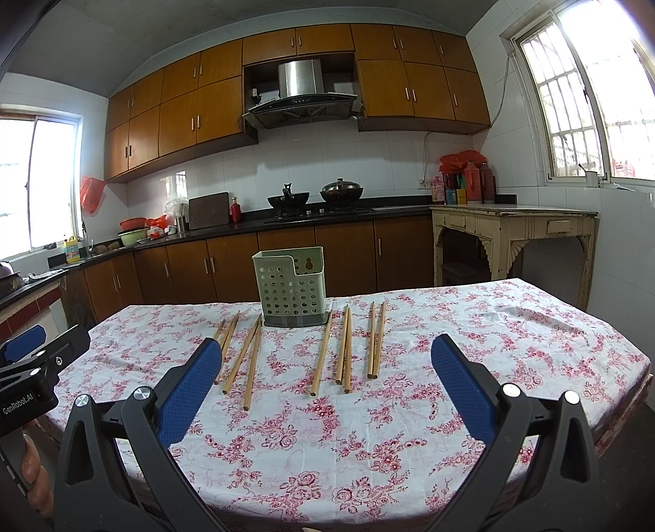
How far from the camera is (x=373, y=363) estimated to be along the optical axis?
33.8 cm

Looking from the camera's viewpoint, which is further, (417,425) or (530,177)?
(530,177)

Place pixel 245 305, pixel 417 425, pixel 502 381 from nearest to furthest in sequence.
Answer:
pixel 417 425 < pixel 502 381 < pixel 245 305

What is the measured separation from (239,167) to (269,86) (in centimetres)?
81.5

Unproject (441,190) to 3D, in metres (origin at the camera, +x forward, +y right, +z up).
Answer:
(1.920, 0.963, 0.642)

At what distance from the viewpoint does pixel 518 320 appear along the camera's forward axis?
37.4cm

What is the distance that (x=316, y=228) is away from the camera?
156.8 centimetres

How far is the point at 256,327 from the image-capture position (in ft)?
1.560

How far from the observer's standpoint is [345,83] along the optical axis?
5.971 ft

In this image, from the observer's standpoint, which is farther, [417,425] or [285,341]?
[285,341]

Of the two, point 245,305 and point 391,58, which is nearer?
point 245,305

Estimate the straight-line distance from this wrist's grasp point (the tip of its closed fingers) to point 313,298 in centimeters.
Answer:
33.8

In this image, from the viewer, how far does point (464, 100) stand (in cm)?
149.8

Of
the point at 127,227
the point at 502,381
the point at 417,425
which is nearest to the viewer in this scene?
the point at 417,425

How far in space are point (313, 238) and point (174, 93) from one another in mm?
1793

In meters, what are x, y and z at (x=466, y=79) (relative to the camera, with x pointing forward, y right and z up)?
(1.443, 1.170, 1.567)

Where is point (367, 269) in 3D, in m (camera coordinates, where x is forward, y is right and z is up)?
(1.629, 0.260, -0.020)

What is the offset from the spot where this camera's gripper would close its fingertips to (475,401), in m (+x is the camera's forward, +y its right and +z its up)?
(-0.062, 0.050, -0.011)

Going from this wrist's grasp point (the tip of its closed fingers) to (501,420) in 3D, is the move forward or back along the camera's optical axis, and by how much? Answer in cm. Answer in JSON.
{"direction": "back", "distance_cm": 7.6}

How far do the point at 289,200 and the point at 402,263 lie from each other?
872 mm

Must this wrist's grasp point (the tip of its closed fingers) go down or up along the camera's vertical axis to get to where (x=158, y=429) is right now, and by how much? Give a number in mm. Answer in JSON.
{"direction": "down", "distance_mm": 17}

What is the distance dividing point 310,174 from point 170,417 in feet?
6.973

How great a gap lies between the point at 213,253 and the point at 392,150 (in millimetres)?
1656

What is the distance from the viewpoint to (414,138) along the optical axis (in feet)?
6.341

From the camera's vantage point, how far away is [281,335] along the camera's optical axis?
0.444 meters

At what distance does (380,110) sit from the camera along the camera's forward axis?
5.099 ft

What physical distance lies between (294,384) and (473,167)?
1978 mm
